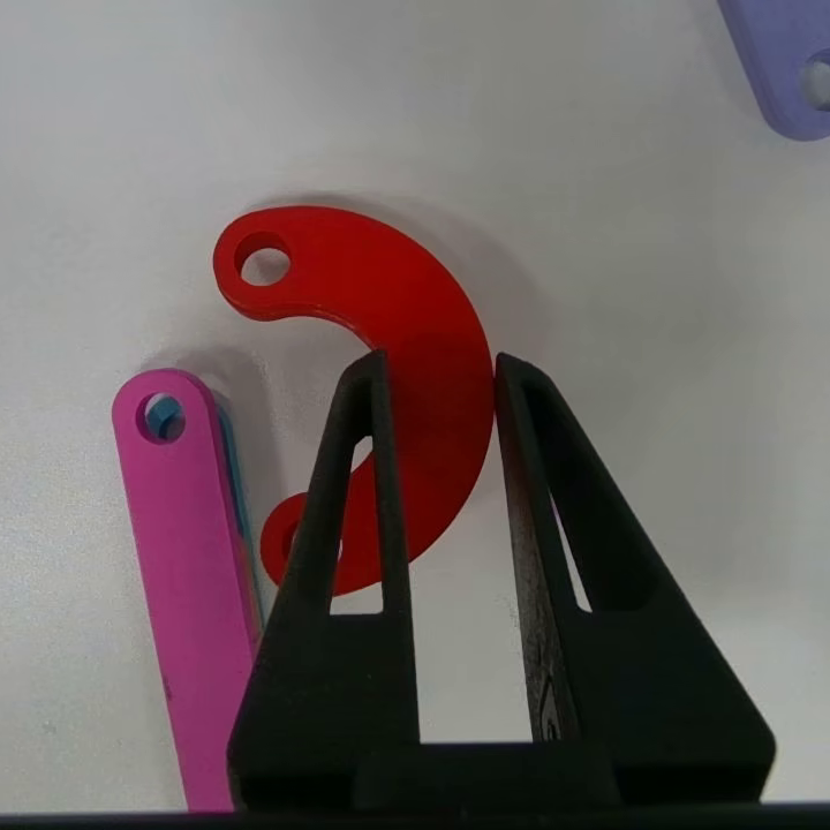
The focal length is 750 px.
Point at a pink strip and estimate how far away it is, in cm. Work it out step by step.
Pixel: (175, 470)
Endpoints: (147, 599), (250, 579)
Size in pixels = √((250 − 147)² + (599 − 579)²) = 105 px
Physical size ≈ 2.1 cm
Depth = focal length × physical size ÷ size in pixels = 750 × 2.1 ÷ 105 = 15.0 cm
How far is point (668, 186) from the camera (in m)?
0.135
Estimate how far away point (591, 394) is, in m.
0.141
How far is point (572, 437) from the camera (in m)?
0.105
